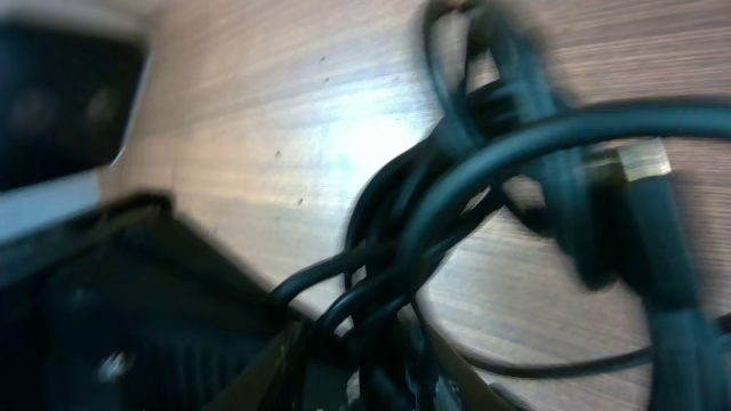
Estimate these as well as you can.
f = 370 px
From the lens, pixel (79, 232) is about 4.2 in away.
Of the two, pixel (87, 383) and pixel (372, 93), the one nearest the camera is pixel (87, 383).
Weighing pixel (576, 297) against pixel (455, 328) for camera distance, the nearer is pixel (576, 297).
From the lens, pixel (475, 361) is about 12.2 in away.
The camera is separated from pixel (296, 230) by 18.0 in.
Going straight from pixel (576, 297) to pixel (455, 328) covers 4.0 in.
